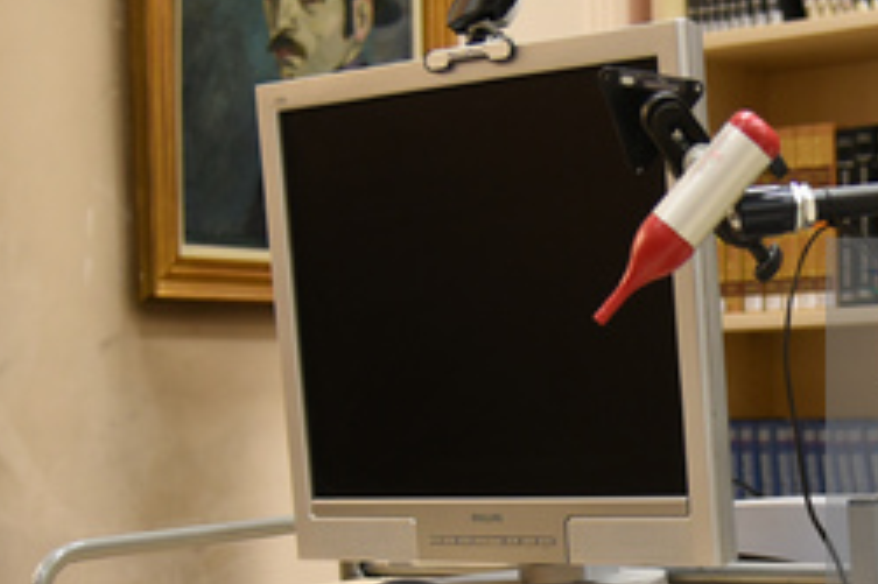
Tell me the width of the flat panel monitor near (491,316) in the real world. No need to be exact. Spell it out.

forty-four centimetres

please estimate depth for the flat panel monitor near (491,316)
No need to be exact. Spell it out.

two hundred thirty-seven centimetres

